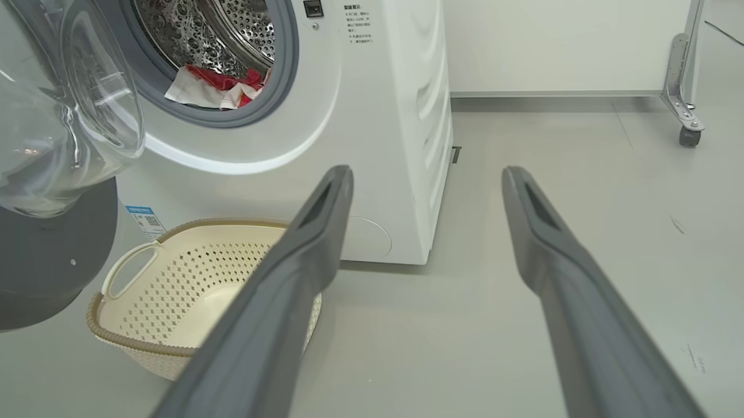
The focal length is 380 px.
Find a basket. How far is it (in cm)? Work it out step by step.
Pixel: (154, 318)
Endpoints: (123, 350), (220, 219)
Size in pixels = √((220 - 123)² + (350 - 219)²) = 163 px
Actual size ≈ 23.6 cm
Depth = focal length × actual size / size in pixels = 380 × 23.6 / 163 = 55.0 cm
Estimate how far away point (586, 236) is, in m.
0.738
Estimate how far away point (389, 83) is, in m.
0.486
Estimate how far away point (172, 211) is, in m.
0.705
